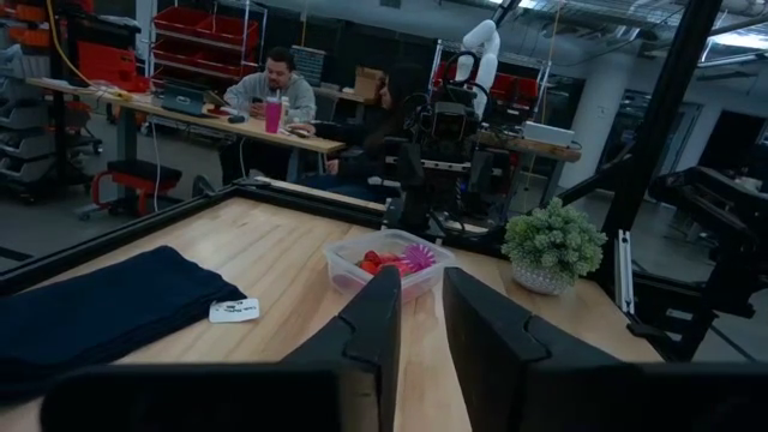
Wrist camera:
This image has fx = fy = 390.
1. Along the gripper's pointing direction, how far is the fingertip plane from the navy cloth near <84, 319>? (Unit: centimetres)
19.8
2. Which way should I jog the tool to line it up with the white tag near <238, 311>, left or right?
left
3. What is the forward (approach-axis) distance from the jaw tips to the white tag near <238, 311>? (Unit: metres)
0.267
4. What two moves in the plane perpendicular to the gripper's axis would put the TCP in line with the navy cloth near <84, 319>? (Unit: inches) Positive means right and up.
-11.2, -5.8
